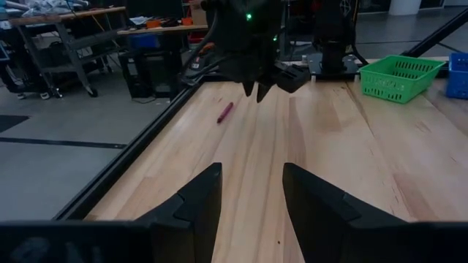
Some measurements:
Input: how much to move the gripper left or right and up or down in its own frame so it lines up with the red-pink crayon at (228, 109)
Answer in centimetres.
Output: left by 2.7, down by 7.3
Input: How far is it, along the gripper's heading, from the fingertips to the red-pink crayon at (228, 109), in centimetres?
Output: 41.6
